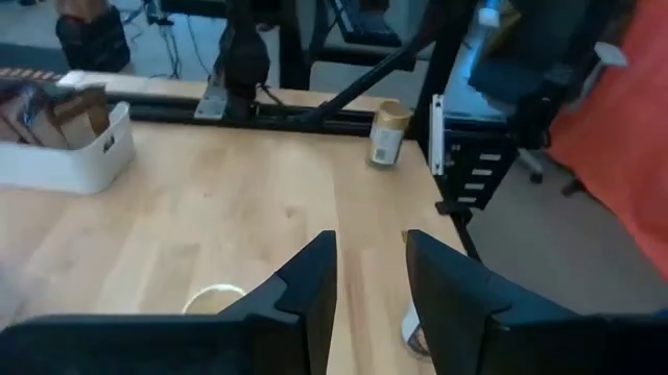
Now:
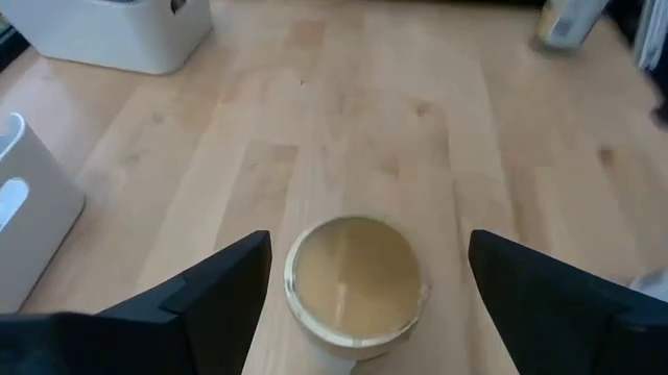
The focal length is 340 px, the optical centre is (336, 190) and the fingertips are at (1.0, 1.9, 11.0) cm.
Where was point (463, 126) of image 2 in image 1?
[317, 223]
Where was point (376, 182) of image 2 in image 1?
[255, 267]
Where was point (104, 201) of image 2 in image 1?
[42, 300]
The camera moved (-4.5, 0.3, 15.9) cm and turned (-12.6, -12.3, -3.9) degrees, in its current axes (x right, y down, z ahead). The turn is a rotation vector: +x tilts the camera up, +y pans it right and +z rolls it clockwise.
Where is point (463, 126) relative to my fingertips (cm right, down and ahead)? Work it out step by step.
In image 1: (317, 223)
Lens distortion: small
Corrected for the turn = (317, 223) rotated by (12.6, 12.3, 3.9) degrees = (391, 149)
Disparity in x = 391 - 463 = -72 px
Pixels from centre = 391 - 336 = 55 px
Depth = (focal length * move right - pixels from centre * move ahead) / disparity = (340 * (-4.5) - 55 * 15.9) / (-72) = (-1530 - 874.5) / (-72) = -2404.5 / (-72) = 33.4 cm
Right of the camera ~ 12.6 cm
Down from the camera ~ -6.3 cm
Offset = (right, down, depth) - fingertips = (12.6, -6.3, 33.4) - (1.0, 1.9, 11.0) = (11.6, -8.2, 22.4) cm
Is that point where the fingertips would close? no
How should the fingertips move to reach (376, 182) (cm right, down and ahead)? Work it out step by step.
In image 1: (255, 267)
Lens distortion: small
Corrected for the turn = (255, 267) rotated by (12.6, 12.3, 3.9) degrees = (328, 187)
Disparity in x = 328 - 376 = -48 px
Pixels from centre = 328 - 336 = -8 px
Depth = (focal length * move right - pixels from centre * move ahead) / disparity = (340 * (-4.5) - (-8) * 15.9) / (-48) = (-1530 - (-127.2)) / (-48) = -1402.8 / (-48) = 29.2 cm
Right of the camera = (x - centre x) * depth / focal length = (376 - 336) * 29.2 / 340 = 3.4 cm
Down from the camera = (y - centre y) * depth / focal length = (182 - 190) * 29.2 / 340 = -0.7 cm
Offset = (right, down, depth) - fingertips = (3.4, -0.7, 29.2) - (1.0, 1.9, 11.0) = (2.4, -2.6, 18.2) cm
Is that point where the fingertips would close? no
